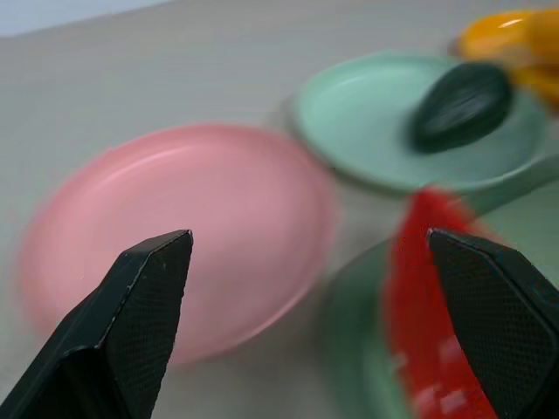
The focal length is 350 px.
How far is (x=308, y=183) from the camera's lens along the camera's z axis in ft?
0.77

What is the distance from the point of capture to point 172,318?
0.08m

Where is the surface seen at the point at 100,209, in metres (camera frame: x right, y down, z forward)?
(-0.130, -0.001, 0.249)

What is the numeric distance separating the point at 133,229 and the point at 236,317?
0.10 m

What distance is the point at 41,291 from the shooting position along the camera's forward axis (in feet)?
0.62

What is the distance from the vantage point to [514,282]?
0.07 meters

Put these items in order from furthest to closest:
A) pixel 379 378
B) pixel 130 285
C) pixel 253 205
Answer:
pixel 253 205
pixel 379 378
pixel 130 285

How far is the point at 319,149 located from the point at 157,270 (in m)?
0.21

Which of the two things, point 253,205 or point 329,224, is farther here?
point 253,205

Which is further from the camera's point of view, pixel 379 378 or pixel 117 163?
pixel 117 163

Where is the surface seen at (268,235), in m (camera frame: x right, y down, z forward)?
(-0.007, 0.016, 0.227)

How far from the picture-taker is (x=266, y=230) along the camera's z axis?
0.23 metres

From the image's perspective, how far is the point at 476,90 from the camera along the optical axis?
257 millimetres

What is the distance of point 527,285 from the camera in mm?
64

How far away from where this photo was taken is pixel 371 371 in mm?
163

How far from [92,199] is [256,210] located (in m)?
0.12

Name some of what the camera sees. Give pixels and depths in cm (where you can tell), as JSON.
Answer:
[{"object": "wedge", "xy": [428, 297]}, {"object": "pink plate", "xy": [236, 209], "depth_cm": 24.5}]

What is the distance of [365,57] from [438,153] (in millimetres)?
143
